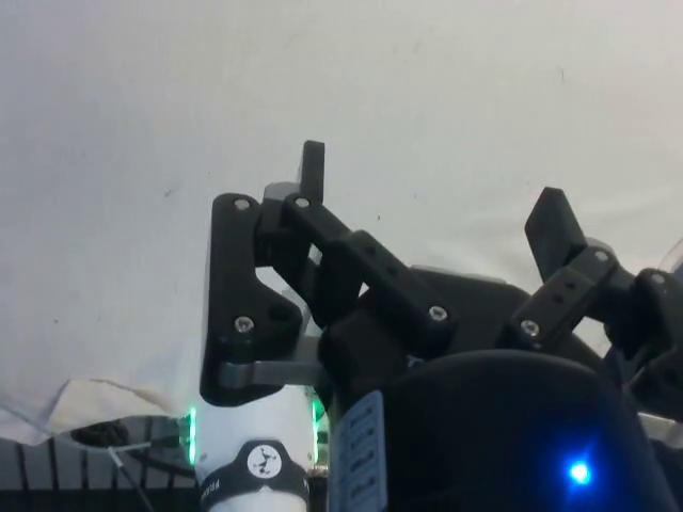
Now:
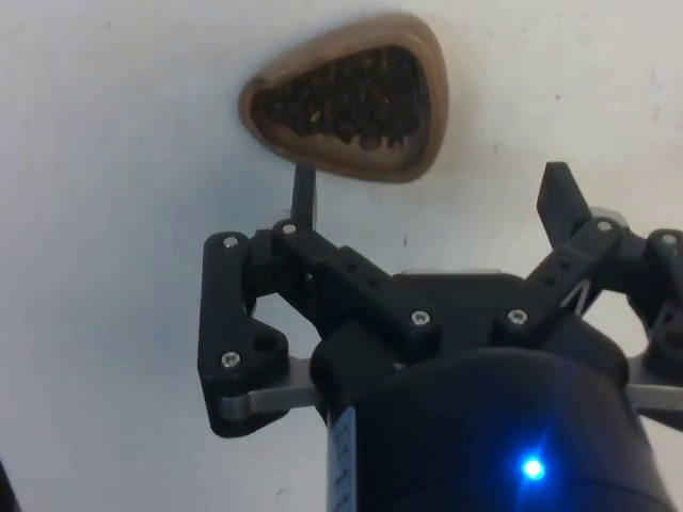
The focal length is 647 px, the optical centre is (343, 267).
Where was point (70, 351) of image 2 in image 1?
out of view
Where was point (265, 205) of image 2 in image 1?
out of view
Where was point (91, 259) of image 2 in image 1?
out of view
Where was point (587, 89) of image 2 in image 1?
out of view
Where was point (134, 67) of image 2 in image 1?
out of view
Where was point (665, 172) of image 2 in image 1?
out of view
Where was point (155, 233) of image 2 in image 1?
out of view
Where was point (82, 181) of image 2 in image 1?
out of view
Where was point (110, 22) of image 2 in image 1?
out of view
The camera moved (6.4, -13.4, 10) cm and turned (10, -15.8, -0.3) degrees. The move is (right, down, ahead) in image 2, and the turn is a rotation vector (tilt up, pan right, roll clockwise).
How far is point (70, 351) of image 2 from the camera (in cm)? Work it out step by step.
In image 1: out of view, so can't triangulate
Depth by eye ≈ 43.7 cm
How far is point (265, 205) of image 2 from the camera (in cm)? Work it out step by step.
In image 1: out of view, so can't triangulate
Depth by eye ≈ 35.4 cm
